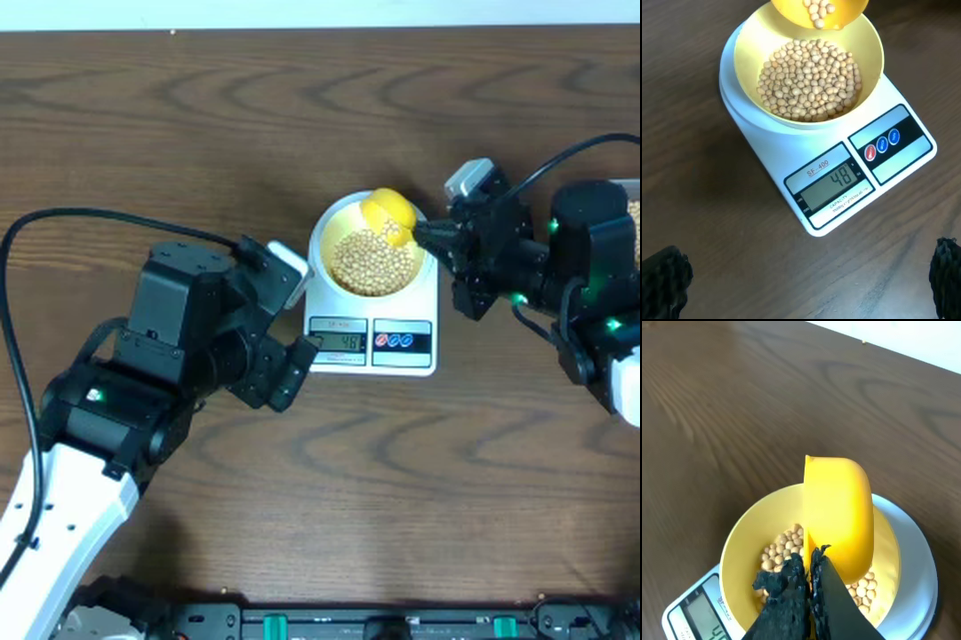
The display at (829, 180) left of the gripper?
no
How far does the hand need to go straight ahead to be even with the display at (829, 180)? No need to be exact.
6 inches
